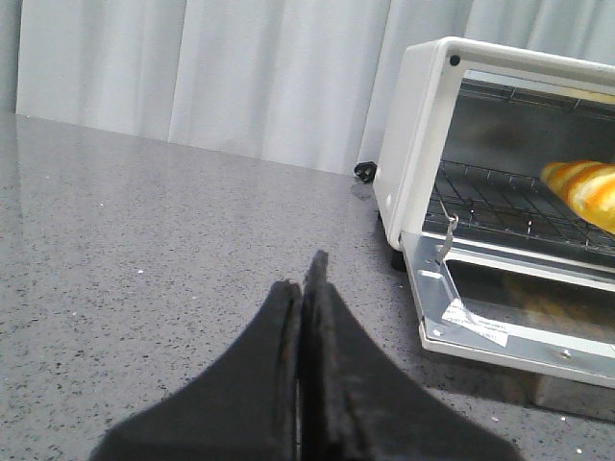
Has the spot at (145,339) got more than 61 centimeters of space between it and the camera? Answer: nope
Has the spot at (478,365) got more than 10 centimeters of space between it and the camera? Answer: yep
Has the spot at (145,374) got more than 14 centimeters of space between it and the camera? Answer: yep
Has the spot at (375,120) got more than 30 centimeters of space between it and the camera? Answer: yep
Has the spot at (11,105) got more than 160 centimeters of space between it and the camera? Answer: nope
